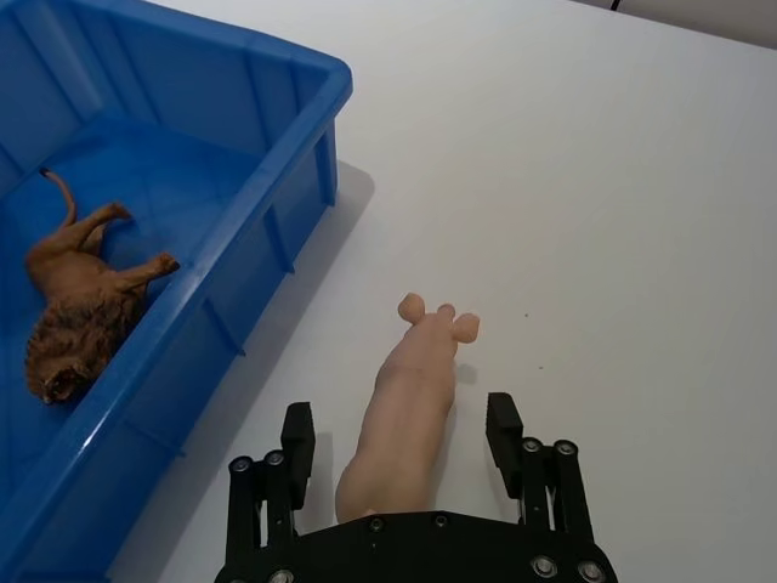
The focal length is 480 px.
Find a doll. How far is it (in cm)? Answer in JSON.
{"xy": [408, 406], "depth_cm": 15.4}
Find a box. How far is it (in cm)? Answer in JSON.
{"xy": [327, 79], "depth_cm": 21.0}
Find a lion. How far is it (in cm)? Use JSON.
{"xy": [78, 321], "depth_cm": 18.6}
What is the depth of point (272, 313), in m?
0.23
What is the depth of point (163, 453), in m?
0.18
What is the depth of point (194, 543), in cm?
17.9
